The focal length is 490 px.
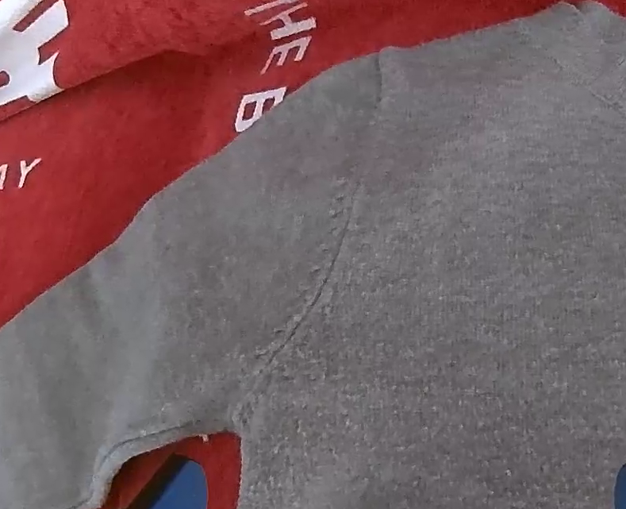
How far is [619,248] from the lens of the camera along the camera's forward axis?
0.526 ft

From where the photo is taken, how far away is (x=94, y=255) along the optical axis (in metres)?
0.29

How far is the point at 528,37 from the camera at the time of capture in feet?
0.69

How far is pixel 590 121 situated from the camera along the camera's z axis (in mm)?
184

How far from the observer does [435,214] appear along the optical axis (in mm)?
190

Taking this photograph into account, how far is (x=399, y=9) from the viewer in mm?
264

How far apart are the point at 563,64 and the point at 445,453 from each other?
0.18m

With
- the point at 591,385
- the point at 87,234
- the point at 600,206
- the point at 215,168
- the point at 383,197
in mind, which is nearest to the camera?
the point at 591,385

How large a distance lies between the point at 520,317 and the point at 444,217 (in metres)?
0.05

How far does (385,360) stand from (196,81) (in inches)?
9.72

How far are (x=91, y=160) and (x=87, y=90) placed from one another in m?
0.07

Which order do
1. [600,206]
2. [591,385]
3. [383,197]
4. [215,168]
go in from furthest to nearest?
[215,168] > [383,197] > [600,206] > [591,385]

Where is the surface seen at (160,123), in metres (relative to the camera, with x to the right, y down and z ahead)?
(-0.107, -0.091, 0.320)

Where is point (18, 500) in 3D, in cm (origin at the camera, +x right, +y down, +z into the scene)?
(-19.8, 14.5, 24.5)

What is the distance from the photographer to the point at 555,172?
0.18 meters

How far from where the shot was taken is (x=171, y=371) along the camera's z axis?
0.677 feet

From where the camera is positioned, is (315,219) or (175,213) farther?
(175,213)

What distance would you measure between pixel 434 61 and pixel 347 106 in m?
0.05

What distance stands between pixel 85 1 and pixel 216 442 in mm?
299

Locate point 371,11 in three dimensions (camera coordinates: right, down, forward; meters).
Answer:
(0.029, -0.149, 0.271)

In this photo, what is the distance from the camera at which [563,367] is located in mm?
152

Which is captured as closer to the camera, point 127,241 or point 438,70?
point 438,70

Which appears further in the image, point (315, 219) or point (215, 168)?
point (215, 168)
